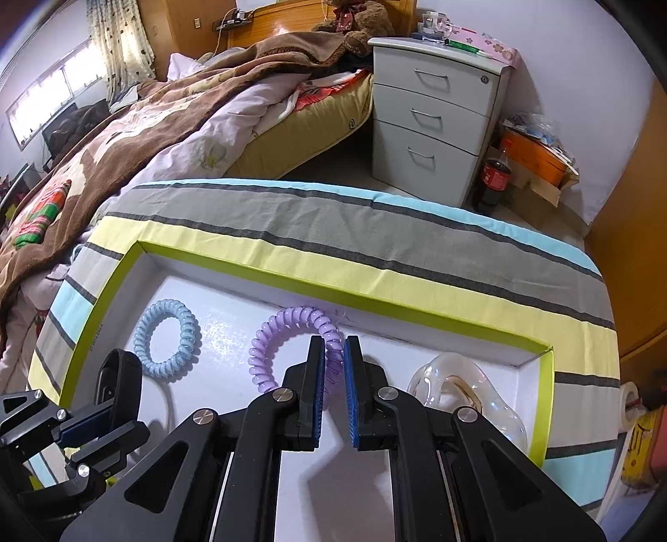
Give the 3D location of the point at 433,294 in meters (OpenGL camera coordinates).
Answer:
(0.063, -0.009, -0.150)

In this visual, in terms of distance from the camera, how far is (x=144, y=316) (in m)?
0.15

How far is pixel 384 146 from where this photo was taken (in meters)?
0.83

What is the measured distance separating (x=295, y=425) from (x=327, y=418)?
0.05 m

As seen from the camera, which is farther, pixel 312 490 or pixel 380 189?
pixel 380 189

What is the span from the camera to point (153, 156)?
1.344 ft

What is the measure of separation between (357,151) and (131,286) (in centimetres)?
106.8

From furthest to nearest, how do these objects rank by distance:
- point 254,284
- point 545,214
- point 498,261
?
1. point 545,214
2. point 498,261
3. point 254,284

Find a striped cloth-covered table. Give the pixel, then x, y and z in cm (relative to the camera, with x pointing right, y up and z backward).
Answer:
[375, 234], at (3.1, 3.2, -17.7)

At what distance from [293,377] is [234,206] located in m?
0.17

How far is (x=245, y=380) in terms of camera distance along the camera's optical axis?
12.8 cm

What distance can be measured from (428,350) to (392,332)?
24 mm

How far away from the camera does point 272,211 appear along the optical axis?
0.20 metres

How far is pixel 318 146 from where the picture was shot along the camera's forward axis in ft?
2.30

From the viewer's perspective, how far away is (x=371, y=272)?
0.532 ft

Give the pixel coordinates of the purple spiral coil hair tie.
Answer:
(288, 329)

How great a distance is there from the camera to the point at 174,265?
6.21 inches

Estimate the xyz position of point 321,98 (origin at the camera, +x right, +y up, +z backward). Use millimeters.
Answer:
(-30, 539, -625)

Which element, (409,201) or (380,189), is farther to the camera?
(380,189)
